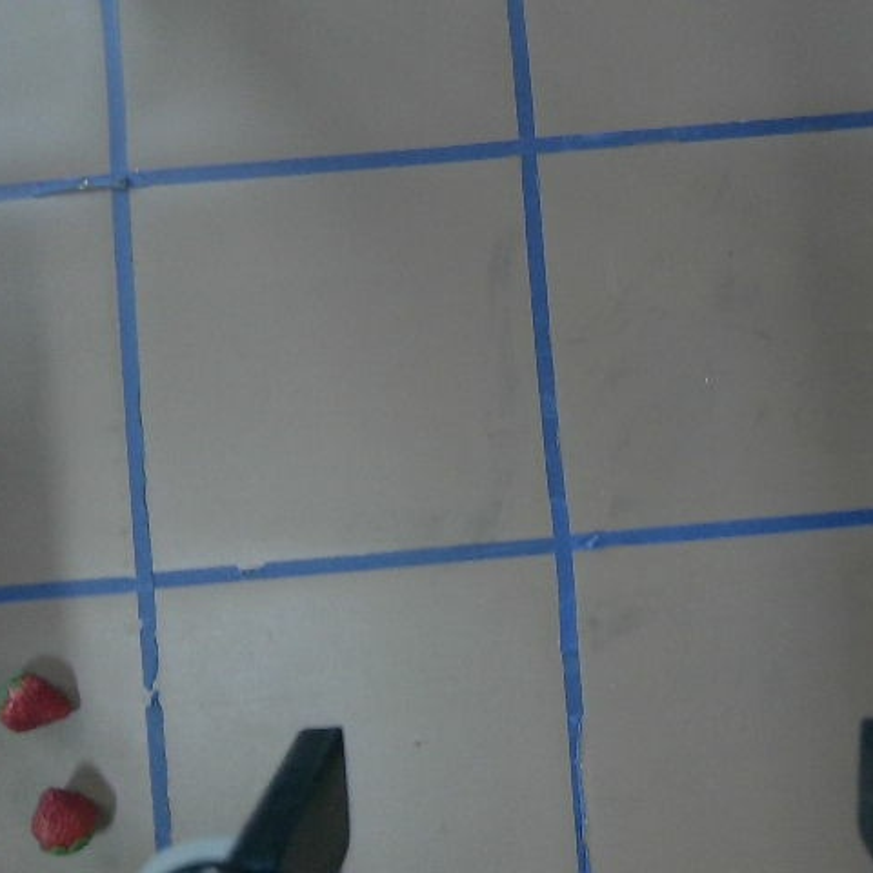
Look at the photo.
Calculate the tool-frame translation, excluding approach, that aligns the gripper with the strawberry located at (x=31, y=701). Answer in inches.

left: 11.6 in / down: 4.7 in

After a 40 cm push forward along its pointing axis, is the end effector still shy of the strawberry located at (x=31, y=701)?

no

